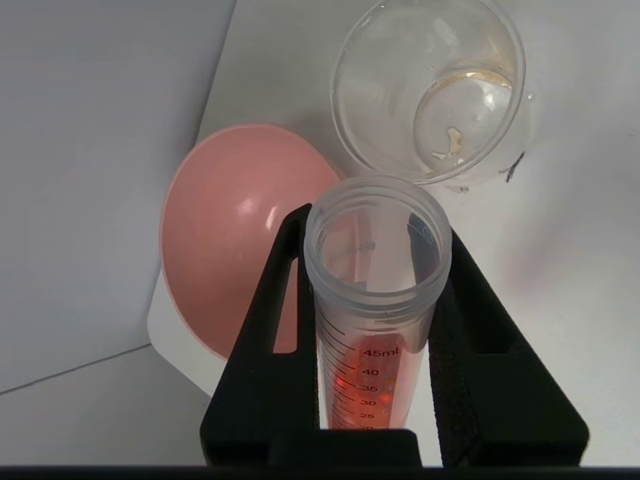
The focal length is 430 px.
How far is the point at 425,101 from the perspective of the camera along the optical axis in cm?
27.7

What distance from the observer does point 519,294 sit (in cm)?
26.2

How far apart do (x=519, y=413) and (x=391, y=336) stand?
1.39 inches

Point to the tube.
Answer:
[375,293]

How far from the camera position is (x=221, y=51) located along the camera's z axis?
357mm

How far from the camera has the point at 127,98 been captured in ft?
1.00

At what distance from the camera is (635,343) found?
234mm

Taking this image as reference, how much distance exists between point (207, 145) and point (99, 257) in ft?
0.50

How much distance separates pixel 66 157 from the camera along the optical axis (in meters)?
0.29

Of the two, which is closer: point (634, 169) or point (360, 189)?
point (360, 189)

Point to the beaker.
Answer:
[433,87]

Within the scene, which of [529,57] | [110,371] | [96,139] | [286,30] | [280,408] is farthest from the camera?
[110,371]

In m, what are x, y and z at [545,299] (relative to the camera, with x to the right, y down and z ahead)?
(0.136, 0.036, 0.255)

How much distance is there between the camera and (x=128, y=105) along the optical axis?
309 mm

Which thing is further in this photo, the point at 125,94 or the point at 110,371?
the point at 110,371

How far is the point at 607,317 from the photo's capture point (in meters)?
0.24

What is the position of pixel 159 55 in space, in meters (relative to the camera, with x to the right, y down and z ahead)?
(-0.117, -0.134, 0.312)

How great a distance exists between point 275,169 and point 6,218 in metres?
0.17

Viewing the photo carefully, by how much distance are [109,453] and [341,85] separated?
45.7 centimetres
